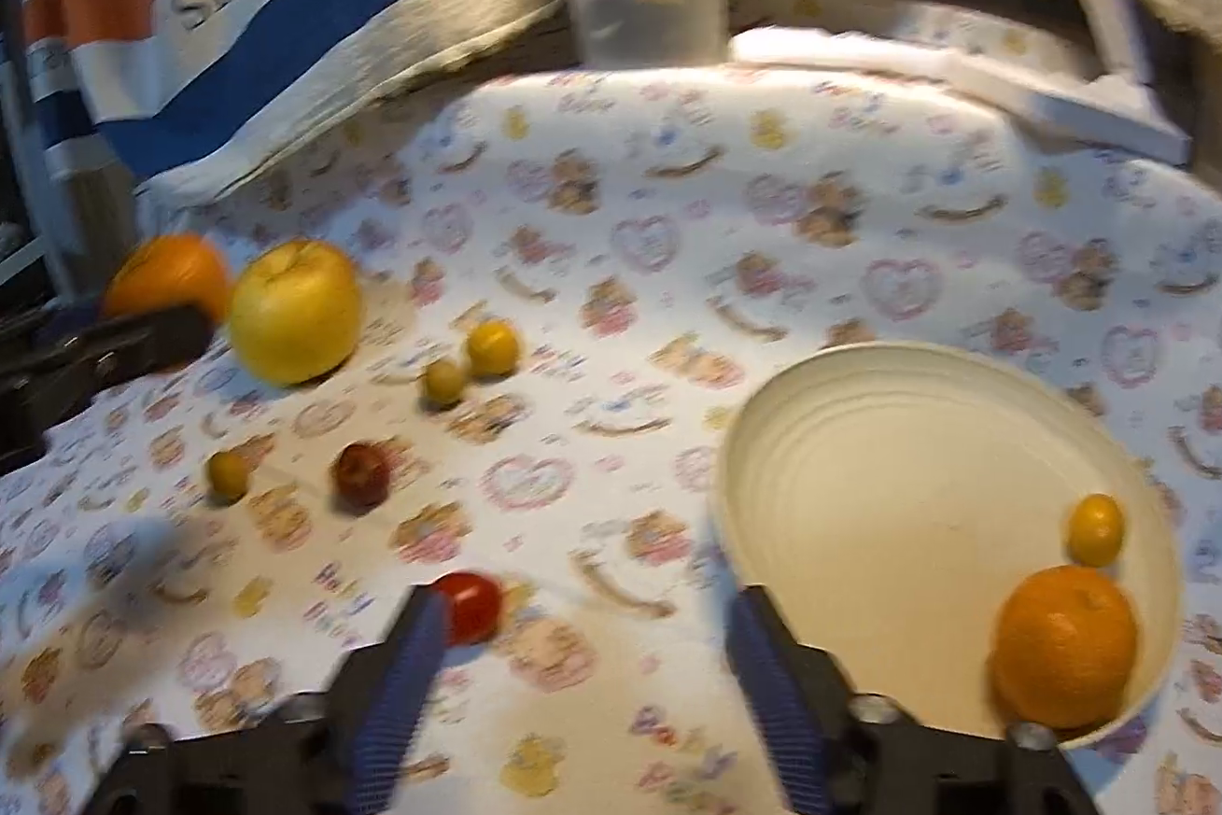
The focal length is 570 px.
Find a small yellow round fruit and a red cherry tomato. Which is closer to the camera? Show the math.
Small yellow round fruit: pixel (492, 345), depth: about 28.2 cm
Red cherry tomato: pixel (471, 594), depth: about 16.9 cm
Depths: 16.9 < 28.2
Answer: red cherry tomato
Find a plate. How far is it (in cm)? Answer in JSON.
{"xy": [891, 488], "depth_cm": 20.1}
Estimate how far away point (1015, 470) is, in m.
0.196
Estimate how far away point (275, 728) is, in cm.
6.8
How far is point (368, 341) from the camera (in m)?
0.345
